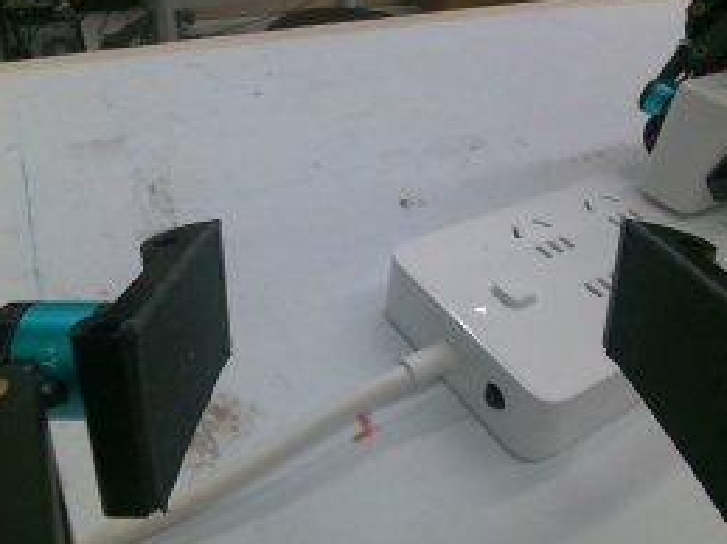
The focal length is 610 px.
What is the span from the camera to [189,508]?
17.8cm

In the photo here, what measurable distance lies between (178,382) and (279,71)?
38.9 cm

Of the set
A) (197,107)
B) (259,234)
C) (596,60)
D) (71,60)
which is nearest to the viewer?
(259,234)

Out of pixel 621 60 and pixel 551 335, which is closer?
pixel 551 335

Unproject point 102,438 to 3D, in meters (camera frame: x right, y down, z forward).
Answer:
(-0.032, 0.020, 0.075)

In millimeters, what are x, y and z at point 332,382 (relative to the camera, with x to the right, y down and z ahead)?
(-11, 39, 219)

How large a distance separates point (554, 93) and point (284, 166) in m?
0.212

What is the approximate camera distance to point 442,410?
8.32 inches

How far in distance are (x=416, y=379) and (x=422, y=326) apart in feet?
0.079

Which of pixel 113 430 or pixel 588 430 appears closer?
pixel 113 430

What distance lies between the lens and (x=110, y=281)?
25.5 centimetres

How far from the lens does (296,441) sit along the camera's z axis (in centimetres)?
19.0

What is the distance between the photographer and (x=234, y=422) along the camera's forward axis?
0.204 meters

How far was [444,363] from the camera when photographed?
8.17 inches

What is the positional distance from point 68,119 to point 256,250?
0.178 m

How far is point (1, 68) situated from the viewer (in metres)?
0.420

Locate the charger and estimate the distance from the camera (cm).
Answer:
[708, 138], 23.8 cm

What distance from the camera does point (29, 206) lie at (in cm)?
29.5
